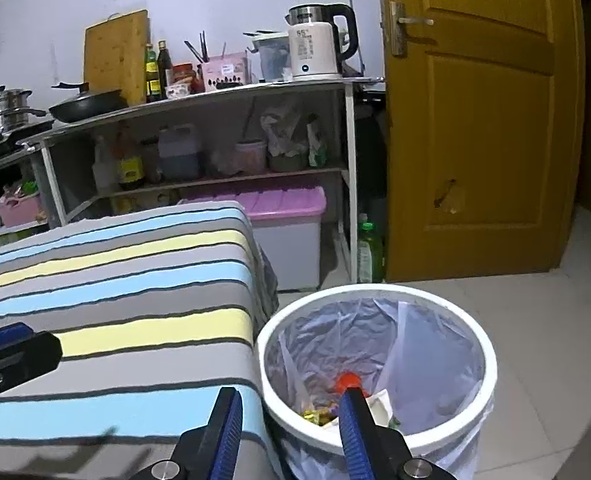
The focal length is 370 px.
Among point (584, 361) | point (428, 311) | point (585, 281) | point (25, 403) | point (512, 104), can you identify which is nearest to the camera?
point (25, 403)

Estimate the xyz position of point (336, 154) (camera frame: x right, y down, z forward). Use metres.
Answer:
(0.162, -0.341, 1.444)

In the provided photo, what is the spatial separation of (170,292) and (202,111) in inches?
48.02

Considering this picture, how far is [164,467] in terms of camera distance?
2.75 inches

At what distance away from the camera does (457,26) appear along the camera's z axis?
0.980 m

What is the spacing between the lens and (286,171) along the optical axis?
1.369m

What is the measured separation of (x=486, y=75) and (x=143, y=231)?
1144 millimetres

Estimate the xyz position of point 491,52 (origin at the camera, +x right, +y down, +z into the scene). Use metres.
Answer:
(0.646, -0.661, 1.012)

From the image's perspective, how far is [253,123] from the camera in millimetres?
1488

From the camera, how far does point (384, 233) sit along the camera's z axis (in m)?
1.316

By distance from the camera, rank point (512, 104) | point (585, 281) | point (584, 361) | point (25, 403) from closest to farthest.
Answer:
point (25, 403), point (584, 361), point (512, 104), point (585, 281)

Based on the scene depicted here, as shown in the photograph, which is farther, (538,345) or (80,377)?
(538,345)

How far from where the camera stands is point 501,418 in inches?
29.20

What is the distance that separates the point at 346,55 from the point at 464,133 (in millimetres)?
472

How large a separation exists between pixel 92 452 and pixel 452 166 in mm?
1257

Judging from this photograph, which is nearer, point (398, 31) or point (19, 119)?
point (398, 31)

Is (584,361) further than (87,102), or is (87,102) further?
(87,102)

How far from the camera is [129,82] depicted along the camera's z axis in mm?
1300

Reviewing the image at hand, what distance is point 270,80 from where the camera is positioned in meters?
1.206

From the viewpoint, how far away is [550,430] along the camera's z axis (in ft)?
2.214

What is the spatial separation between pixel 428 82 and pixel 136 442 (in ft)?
3.919

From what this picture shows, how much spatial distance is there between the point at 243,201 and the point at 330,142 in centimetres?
43.0

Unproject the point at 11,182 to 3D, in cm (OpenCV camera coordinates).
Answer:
(-113.1, -29.2, 117.3)
